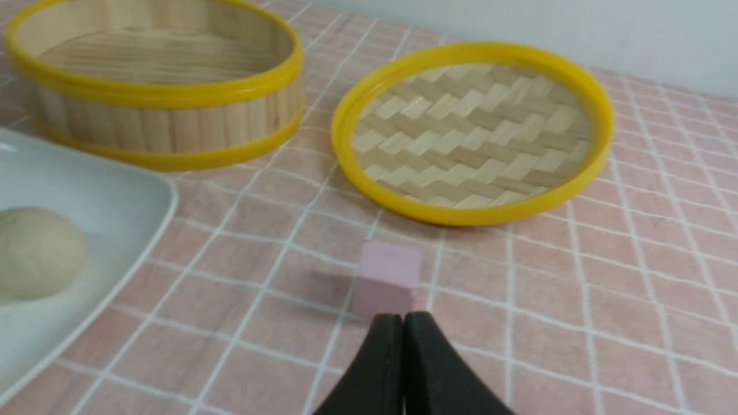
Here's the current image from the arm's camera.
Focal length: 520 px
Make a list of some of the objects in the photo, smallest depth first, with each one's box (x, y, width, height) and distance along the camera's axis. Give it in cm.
beige dough ball: [0, 207, 88, 93]; 26.0 cm
pink block: [351, 240, 71, 79]; 28.2 cm
white tray: [0, 129, 178, 278]; 33.1 cm
round bamboo steamer basket: [7, 0, 297, 171]; 44.4 cm
round bamboo steamer basket: [332, 42, 282, 184]; 44.9 cm

